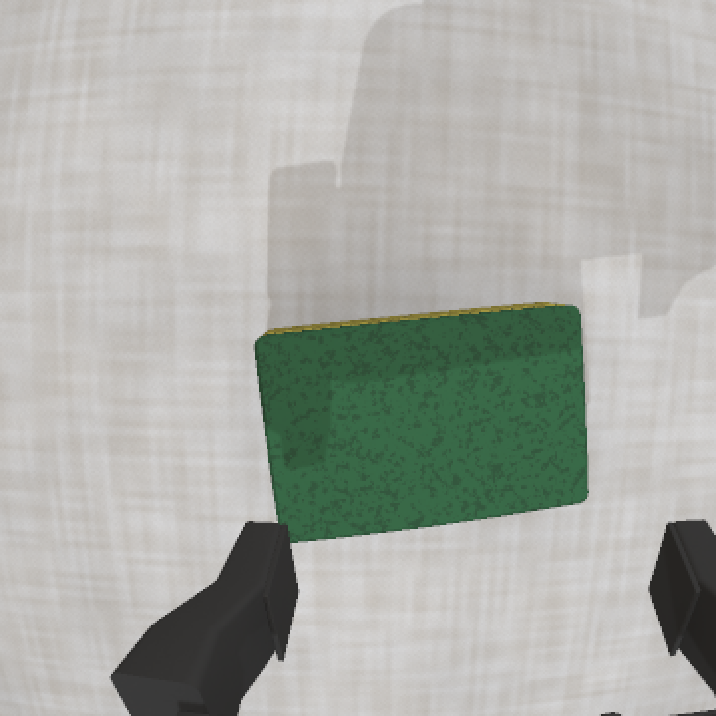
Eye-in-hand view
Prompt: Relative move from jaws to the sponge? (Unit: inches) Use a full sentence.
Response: To land the fingertips on the sponge, translate the gripper 0.5 inches to the left, 0.5 inches up and 1.6 inches forward.

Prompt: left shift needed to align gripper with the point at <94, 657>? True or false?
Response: True.

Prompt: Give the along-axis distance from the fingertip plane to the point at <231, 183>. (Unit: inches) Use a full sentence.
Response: Ignoring sideways offset, the point at <231, 183> is ahead of the fingertips along the gripper's pointing direction by 3.2 inches.

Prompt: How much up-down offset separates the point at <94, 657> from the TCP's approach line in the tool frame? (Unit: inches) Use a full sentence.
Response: The TCP, moving up or down in the tool frame to center on the point at <94, 657>, needs to go 3.0 inches down.

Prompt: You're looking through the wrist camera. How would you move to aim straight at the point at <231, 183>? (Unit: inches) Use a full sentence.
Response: Getting the TCP in line with the point at <231, 183> takes 2.7 inches to the left and 2.6 inches up.

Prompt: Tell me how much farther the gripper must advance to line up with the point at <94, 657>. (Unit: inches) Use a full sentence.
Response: In the gripper's forward direction, the gap from the tips to the point at <94, 657> measures 0.8 inches.

